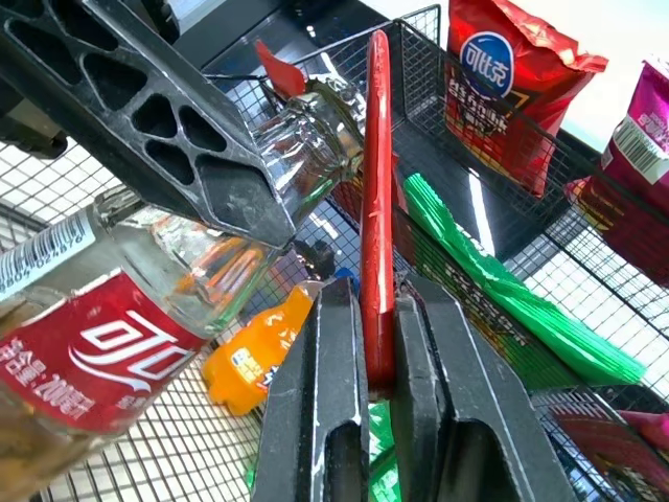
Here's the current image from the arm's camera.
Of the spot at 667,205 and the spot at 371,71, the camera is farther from the spot at 667,205.
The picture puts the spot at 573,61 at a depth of 29.4 centimeters.
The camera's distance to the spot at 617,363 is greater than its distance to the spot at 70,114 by 11.5 centimeters.
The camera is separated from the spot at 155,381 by 11.1 centimeters.
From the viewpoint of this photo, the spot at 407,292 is 8.7 centimeters away.
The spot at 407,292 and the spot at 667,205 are 27.8 centimeters apart.
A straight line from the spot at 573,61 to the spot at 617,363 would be 22.1 centimeters long.
